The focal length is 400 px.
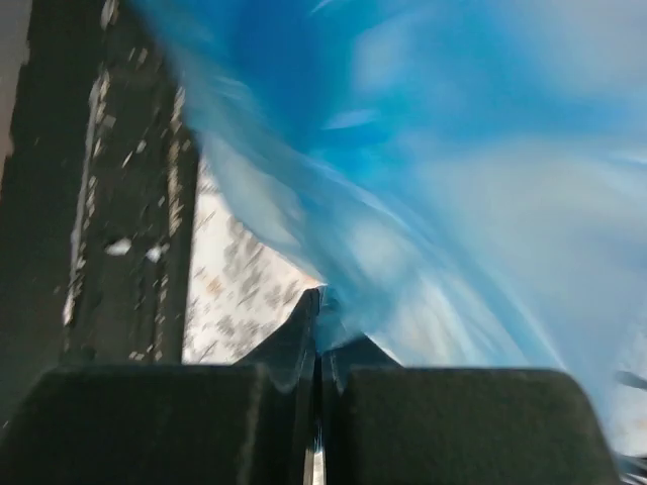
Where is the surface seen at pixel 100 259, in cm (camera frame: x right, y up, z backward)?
(-18.2, -1.0, -32.1)

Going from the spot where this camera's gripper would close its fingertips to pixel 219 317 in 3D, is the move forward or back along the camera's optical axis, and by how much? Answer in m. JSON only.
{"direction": "forward", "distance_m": 0.198}

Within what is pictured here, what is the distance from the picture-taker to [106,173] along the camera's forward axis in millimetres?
335

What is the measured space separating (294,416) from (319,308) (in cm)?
7.1

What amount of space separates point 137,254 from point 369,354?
0.981 feet

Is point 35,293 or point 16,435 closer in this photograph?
point 16,435

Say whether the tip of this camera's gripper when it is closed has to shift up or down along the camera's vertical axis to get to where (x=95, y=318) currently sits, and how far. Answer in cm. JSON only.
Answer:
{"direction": "down", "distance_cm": 3.8}

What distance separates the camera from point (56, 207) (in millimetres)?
315

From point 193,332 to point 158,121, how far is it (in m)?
0.19

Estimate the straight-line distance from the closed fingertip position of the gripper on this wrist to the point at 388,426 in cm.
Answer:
11.9

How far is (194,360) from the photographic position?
1.098ft

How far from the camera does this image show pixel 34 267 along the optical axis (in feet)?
0.99

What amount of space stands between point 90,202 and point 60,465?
0.35 m

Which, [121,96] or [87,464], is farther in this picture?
[121,96]

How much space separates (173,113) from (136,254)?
0.14 metres

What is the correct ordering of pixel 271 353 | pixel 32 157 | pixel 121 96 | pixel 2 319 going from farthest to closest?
pixel 121 96 → pixel 32 157 → pixel 2 319 → pixel 271 353

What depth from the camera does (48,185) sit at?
1.034ft

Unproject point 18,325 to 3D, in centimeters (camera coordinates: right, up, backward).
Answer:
(-22.7, -5.9, -29.1)

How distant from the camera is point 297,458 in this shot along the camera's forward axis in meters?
0.06

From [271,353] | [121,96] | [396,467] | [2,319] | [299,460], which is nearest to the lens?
[396,467]

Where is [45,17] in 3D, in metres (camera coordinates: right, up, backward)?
(-0.238, 0.197, -0.337)

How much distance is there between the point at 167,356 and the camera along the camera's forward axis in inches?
12.90

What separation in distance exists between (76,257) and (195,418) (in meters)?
0.34

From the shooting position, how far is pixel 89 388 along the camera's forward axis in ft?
0.11

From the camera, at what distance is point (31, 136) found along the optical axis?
31.7cm

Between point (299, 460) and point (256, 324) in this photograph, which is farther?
point (256, 324)

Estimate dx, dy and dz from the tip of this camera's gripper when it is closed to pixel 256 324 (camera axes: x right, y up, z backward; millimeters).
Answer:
(-60, -51, -209)
